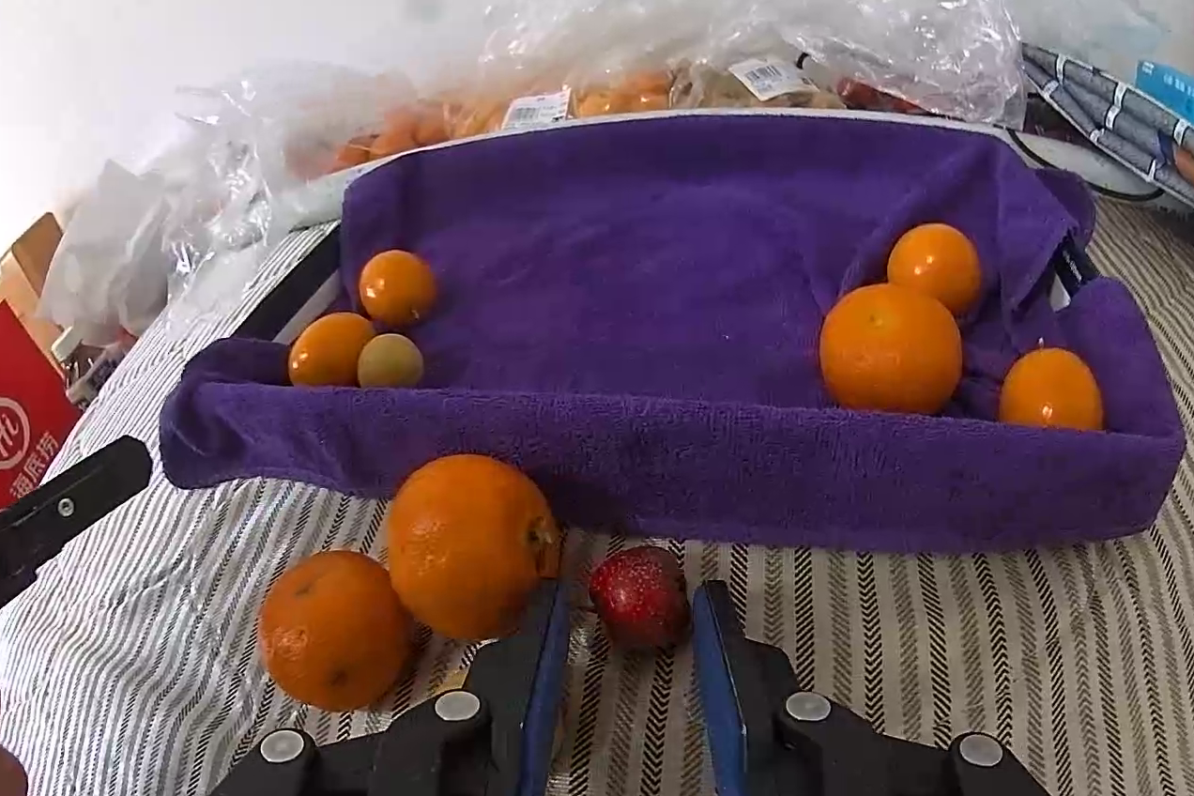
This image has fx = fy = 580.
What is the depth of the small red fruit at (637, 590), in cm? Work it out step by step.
Physical size ≈ 2.3 cm
Edges: (628, 547), (650, 650)
Apparent size = sqrt((650 - 628)^2 + (650 - 547)^2) = 105 px
Distance from the camera = focal length * physical size / apparent size = 580 * 2.3 / 105 = 12.7 cm
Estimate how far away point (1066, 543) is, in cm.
11.6
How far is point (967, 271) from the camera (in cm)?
15.6
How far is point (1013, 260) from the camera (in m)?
0.170
